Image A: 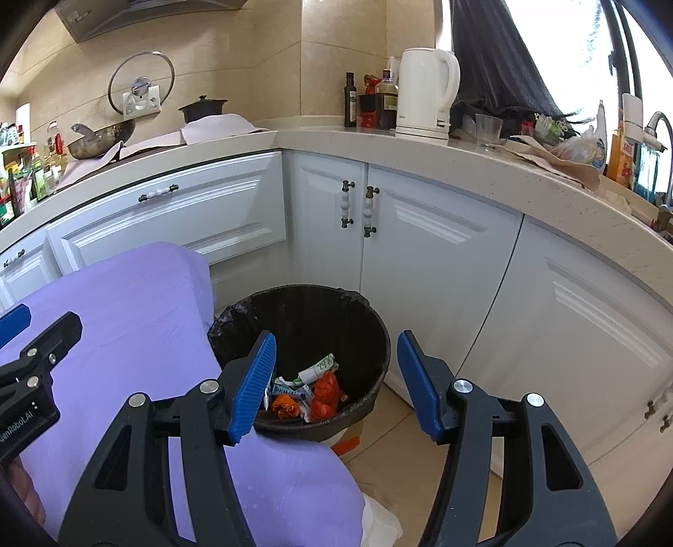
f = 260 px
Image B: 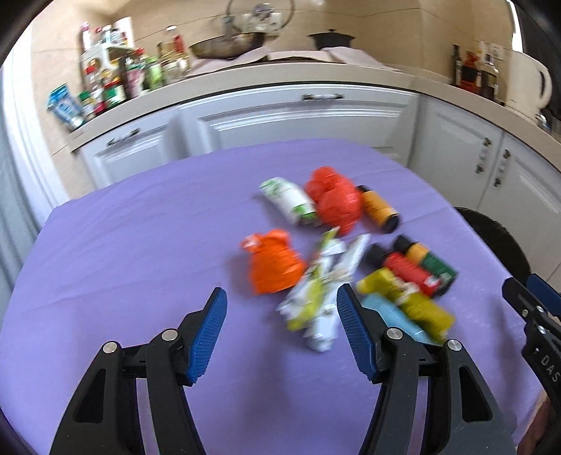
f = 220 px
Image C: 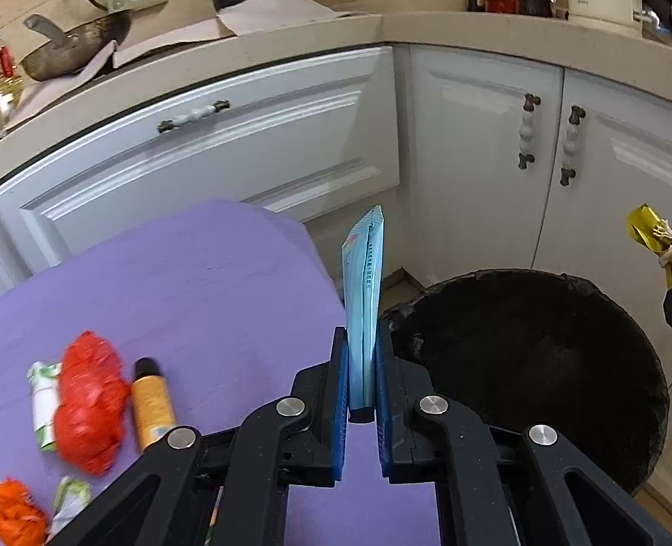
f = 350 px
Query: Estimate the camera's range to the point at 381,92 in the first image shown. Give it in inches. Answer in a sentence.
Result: I'd estimate 28.2in.
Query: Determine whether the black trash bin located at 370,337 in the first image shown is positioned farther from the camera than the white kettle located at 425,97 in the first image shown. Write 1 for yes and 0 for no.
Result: 0
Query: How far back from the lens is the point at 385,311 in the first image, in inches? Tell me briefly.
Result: Approximately 25.2in.
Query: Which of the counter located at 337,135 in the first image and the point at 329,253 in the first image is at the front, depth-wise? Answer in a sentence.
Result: The counter located at 337,135 in the first image is nearer the lens.
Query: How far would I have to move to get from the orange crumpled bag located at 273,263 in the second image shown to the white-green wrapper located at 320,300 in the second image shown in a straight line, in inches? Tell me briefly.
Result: Around 1.6in.
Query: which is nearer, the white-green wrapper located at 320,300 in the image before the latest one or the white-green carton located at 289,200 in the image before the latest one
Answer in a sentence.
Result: The white-green wrapper sits closer.
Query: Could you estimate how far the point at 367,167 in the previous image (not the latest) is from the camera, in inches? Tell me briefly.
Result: Maybe 12.5in.
